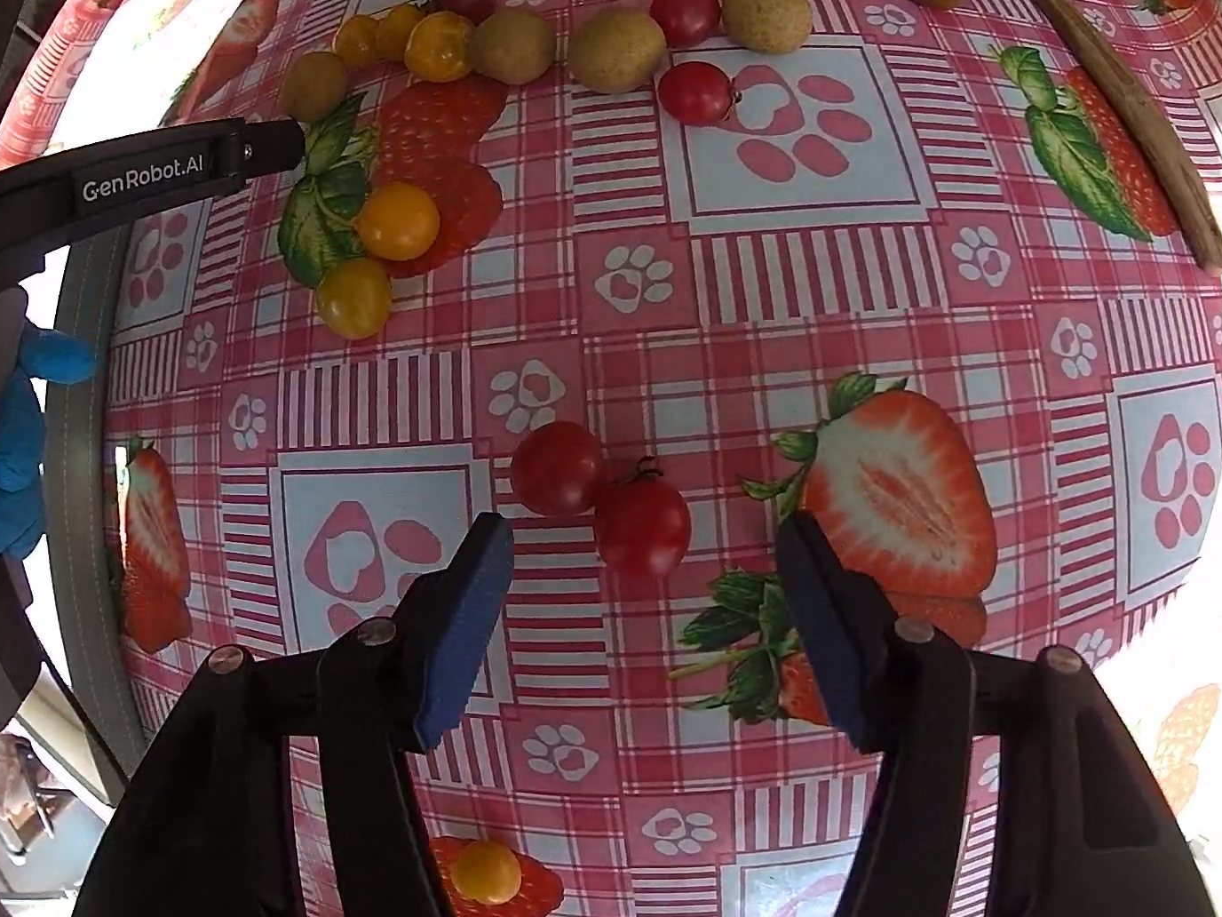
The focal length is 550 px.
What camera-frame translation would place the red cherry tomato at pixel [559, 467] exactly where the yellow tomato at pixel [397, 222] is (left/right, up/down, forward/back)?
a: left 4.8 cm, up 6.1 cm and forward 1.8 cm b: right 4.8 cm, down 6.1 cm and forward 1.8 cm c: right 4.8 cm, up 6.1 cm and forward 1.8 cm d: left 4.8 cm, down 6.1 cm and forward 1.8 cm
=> a
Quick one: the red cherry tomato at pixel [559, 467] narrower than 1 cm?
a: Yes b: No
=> b
